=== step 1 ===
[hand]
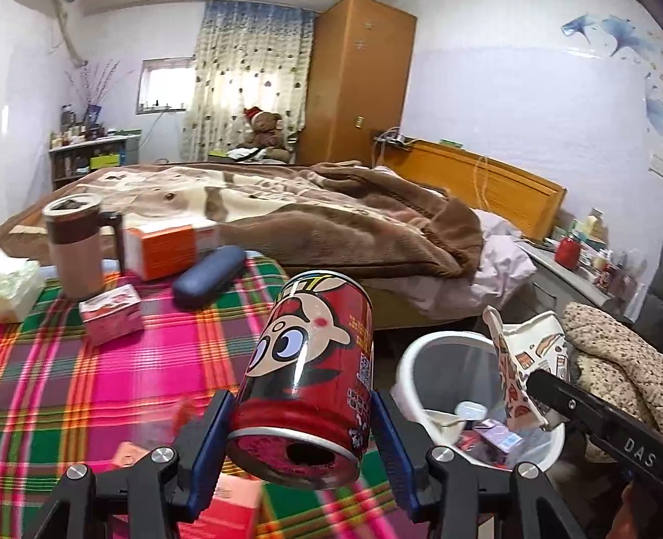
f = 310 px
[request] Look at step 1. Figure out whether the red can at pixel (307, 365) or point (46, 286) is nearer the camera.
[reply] The red can at pixel (307, 365)
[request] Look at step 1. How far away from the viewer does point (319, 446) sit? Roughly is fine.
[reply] 81mm
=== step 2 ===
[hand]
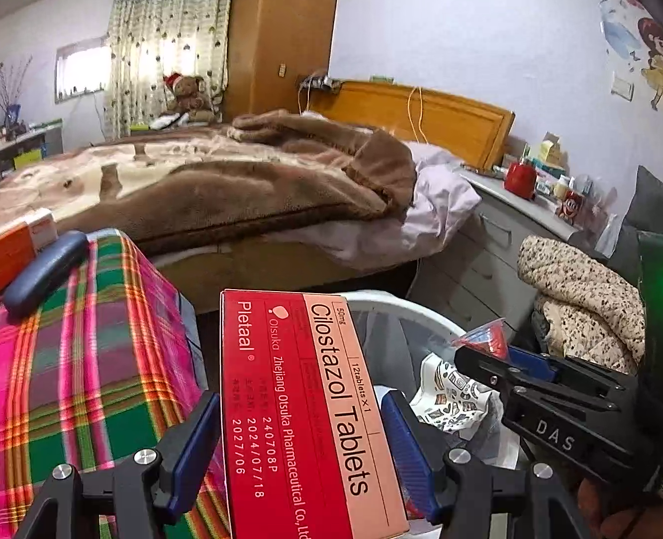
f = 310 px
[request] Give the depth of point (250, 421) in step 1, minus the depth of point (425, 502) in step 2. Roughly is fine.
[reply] 25mm
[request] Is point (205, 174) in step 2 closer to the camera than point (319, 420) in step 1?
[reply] Nope
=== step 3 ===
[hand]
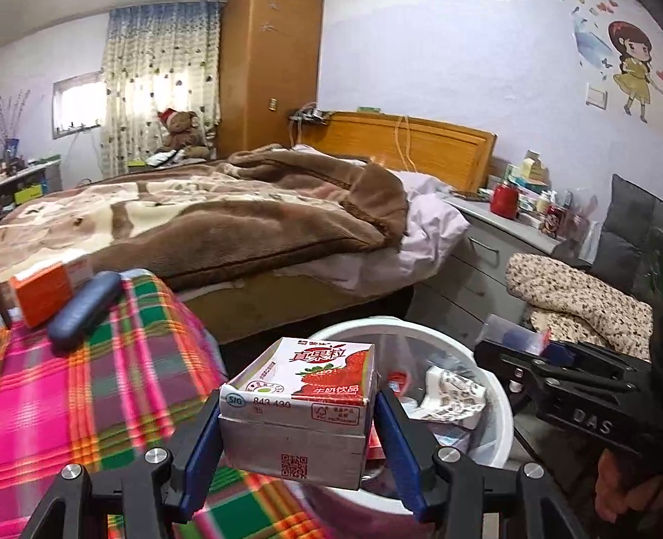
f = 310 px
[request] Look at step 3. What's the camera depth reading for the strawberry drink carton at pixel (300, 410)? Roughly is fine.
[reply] 86mm
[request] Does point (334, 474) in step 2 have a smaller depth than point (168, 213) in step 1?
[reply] Yep
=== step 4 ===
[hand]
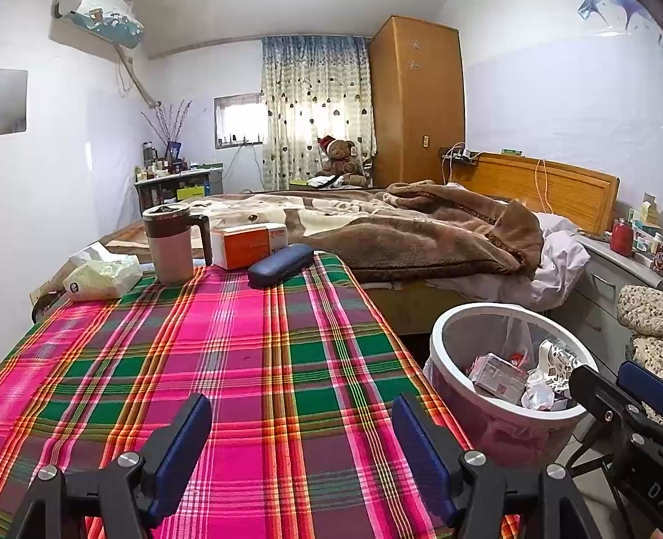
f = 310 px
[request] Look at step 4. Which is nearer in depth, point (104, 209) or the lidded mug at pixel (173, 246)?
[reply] The lidded mug at pixel (173, 246)
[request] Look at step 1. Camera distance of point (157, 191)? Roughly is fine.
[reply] 1028mm
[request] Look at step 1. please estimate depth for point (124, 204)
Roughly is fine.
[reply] 872mm
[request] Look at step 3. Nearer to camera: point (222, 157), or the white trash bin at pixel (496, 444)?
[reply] The white trash bin at pixel (496, 444)
